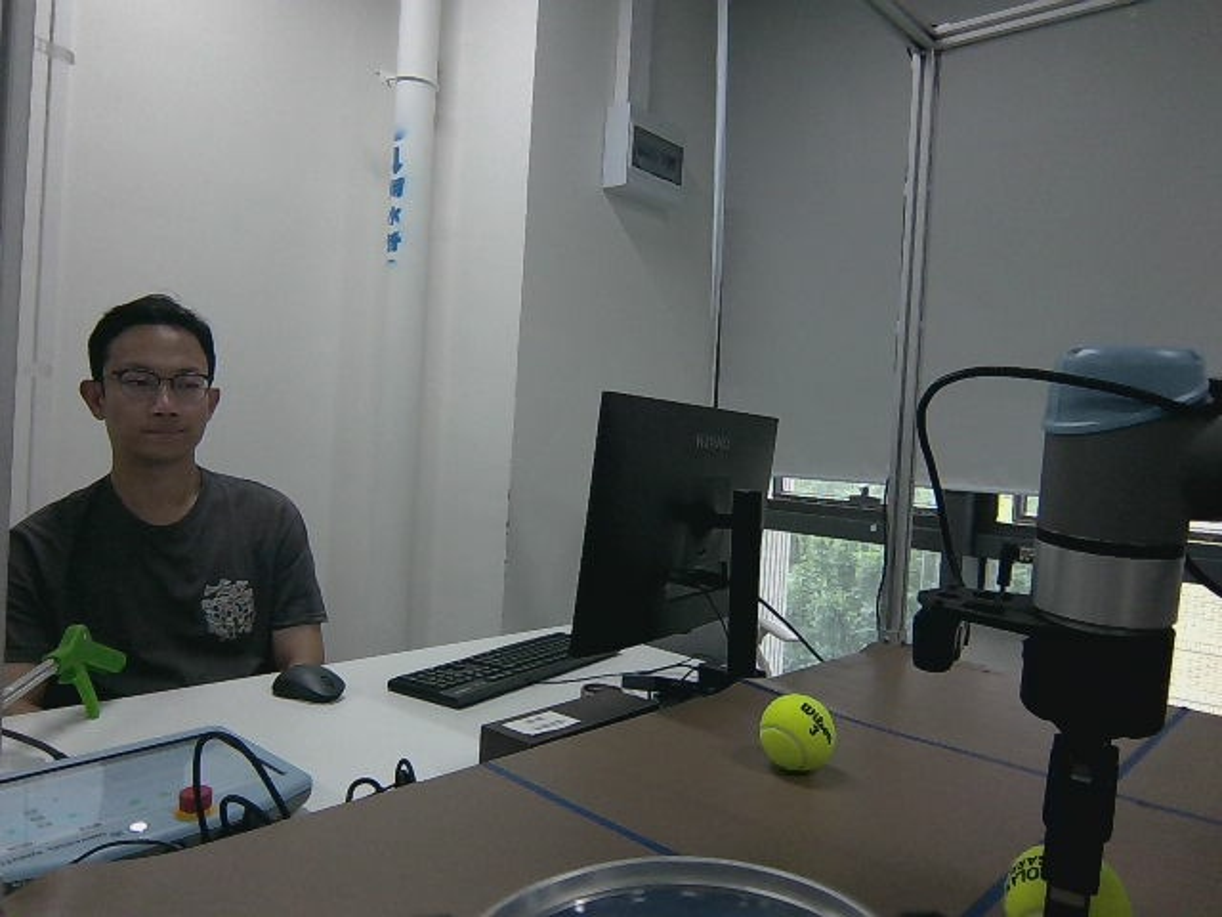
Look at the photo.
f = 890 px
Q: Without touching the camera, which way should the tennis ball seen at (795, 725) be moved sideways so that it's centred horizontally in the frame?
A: left
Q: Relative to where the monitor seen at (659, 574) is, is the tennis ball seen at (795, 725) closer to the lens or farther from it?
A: closer
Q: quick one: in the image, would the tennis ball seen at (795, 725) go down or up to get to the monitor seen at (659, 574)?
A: up
